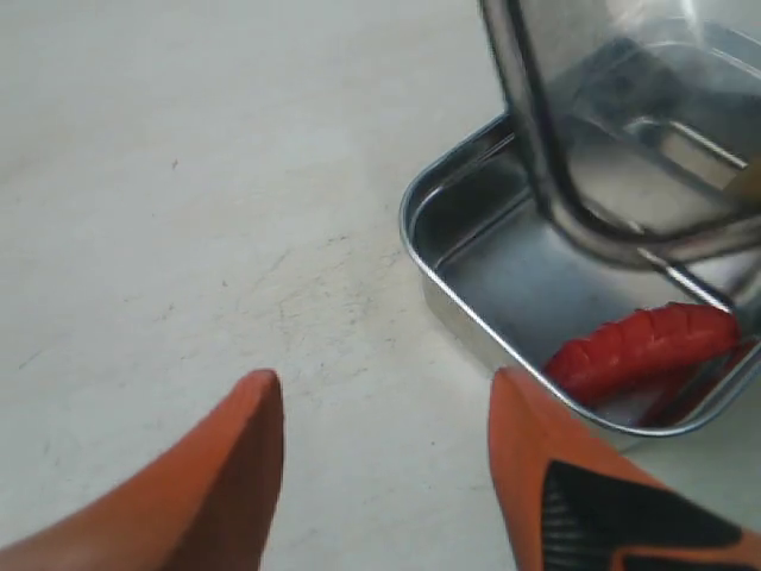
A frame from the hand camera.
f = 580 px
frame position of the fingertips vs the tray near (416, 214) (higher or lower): Lower.
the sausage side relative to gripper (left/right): Right.
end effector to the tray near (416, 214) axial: 15.8 cm.
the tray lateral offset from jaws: 1.6 cm right.
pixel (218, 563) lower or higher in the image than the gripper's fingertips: Lower.
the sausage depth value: 24.7 cm.
